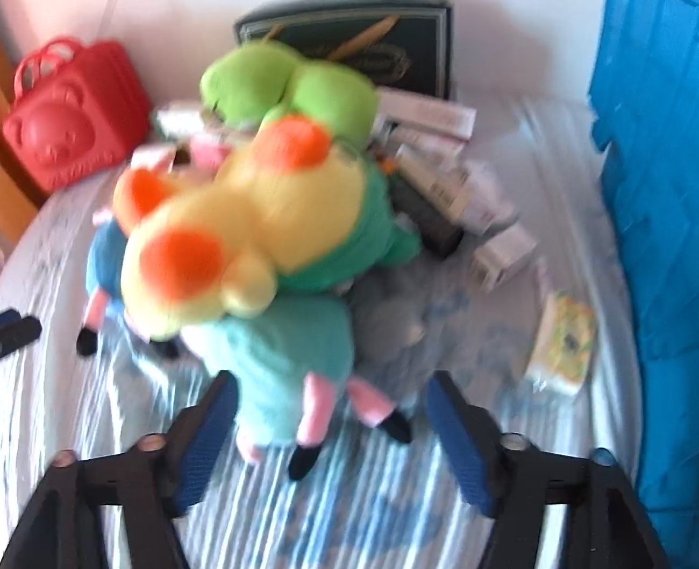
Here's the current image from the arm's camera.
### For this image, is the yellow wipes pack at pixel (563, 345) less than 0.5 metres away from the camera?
Yes.

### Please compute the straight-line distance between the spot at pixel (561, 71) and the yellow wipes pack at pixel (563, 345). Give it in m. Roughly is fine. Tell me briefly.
Just about 0.52 metres.

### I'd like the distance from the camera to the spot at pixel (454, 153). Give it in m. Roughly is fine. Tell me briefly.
0.35 metres or so.

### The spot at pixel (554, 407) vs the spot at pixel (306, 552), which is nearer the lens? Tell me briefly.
the spot at pixel (306, 552)

